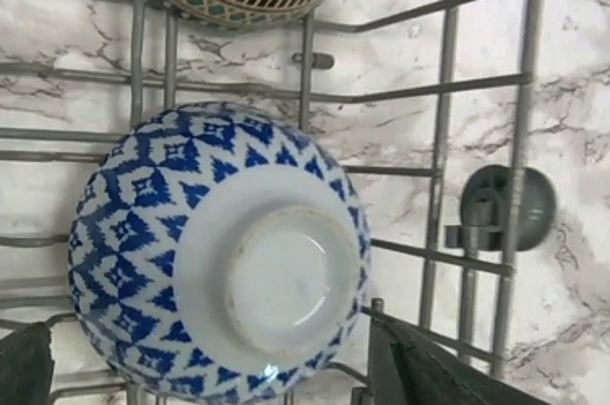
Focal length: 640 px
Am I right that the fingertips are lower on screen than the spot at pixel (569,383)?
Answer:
no
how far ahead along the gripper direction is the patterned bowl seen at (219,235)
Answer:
around 49 millimetres
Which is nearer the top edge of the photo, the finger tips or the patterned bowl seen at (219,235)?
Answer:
the patterned bowl seen at (219,235)
